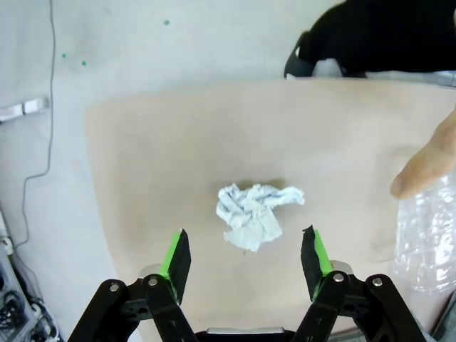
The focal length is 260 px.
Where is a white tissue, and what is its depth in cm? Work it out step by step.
Position in the image: (246, 209)
Edge pixels: (257, 249), (261, 185)
Size in the image = √((261 − 257)² + (249 − 185)²) = 64 px
Actual size ≈ 5.1 cm
Distance = focal length × actual size ÷ size in the image = 260 × 5.1 ÷ 64 = 20.7 cm
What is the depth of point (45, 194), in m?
1.096
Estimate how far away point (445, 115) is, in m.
0.200
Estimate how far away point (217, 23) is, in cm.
94.7
